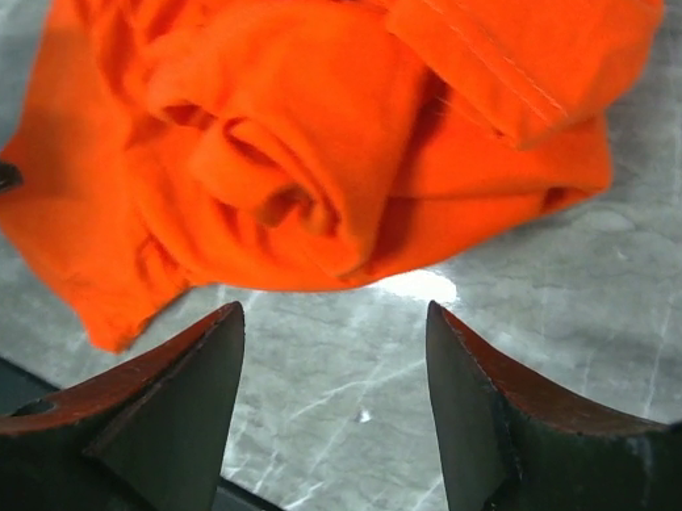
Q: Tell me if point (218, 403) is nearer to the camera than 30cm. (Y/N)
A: Y
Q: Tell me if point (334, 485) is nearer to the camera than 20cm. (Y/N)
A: N
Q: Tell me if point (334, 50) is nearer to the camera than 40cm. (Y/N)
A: Y
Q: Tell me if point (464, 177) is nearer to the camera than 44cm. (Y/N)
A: Y
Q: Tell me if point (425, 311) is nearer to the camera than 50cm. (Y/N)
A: Y
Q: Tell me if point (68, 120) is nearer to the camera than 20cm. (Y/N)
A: N
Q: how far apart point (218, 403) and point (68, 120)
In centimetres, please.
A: 26.6
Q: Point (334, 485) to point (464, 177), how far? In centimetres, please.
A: 17.7
